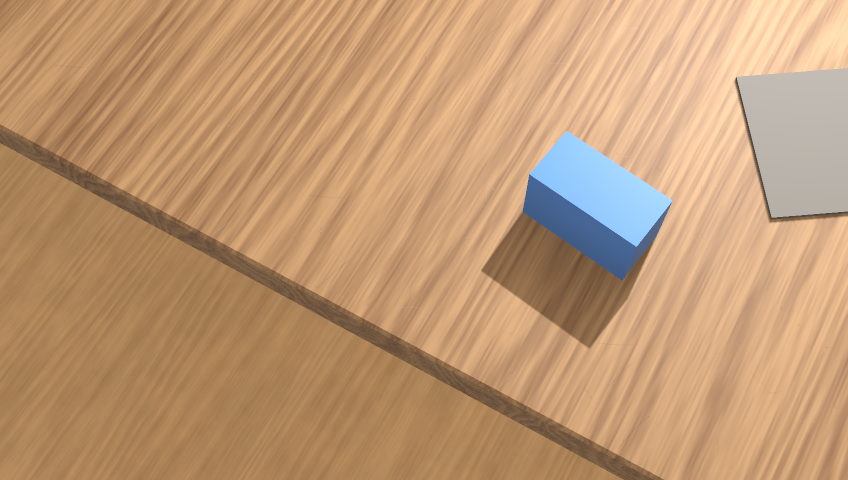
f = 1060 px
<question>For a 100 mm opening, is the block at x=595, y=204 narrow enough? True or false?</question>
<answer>True.</answer>
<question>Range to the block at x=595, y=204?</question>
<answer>530 mm, roughly.</answer>
